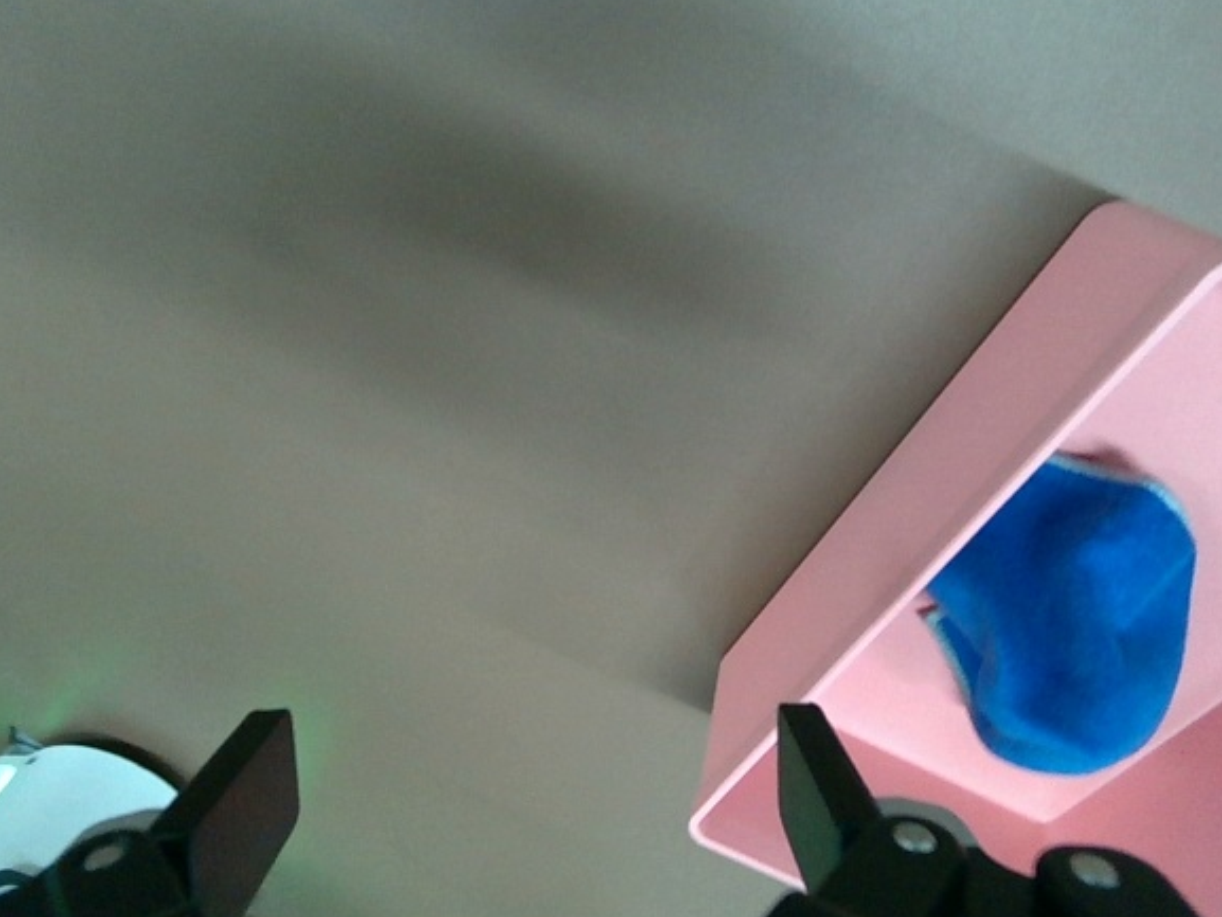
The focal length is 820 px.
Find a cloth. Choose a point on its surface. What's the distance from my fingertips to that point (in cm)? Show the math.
Where the fingertips would meet: at (540, 716), depth ≈ 16.4 cm
Cloth: at (1072, 638), depth ≈ 36.9 cm
Forward = object depth - fingertip depth = 36.9 - 16.4 = 20.5 cm
Right of the fingertips ≈ 22.8 cm
Down from the fingertips ≈ 4.0 cm
Straight-line distance = √(forward² + right² + down²) = √(20.5² + 22.8² + 4.0²) = 30.9 cm
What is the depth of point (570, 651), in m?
0.474
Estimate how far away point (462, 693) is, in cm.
50.8
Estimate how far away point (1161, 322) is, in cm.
23.3
